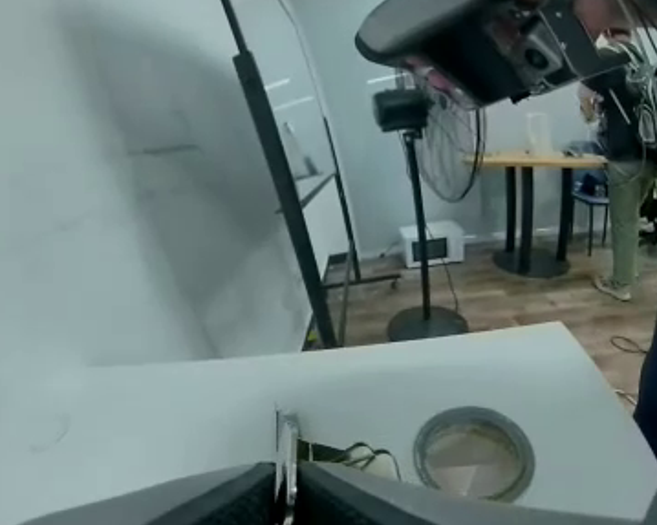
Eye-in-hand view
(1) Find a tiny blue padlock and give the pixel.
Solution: not in view
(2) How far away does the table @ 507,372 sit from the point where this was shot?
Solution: 20.0 centimeters
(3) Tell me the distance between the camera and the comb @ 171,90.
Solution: no comb visible
